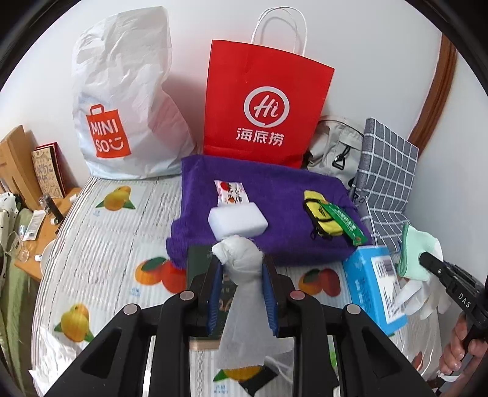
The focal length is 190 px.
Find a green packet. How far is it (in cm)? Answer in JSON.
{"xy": [344, 221], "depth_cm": 31.7}
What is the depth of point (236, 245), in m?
0.12
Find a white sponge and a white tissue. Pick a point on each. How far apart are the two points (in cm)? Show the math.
White sponge: pixel (241, 219), depth ≈ 27.4 cm
White tissue: pixel (248, 339), depth ≈ 10.5 cm
Offset in the image plane ≈ 7.4 cm
Depth offset = 27.4 - 10.5 = 16.9 cm
Straight-line distance = √(offset in the image plane² + depth offset²) = √(7.4² + 16.9²) = 18.4 cm
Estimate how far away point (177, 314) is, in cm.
6.2
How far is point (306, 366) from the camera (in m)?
0.04
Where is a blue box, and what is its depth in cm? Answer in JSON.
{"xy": [373, 284], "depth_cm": 21.5}
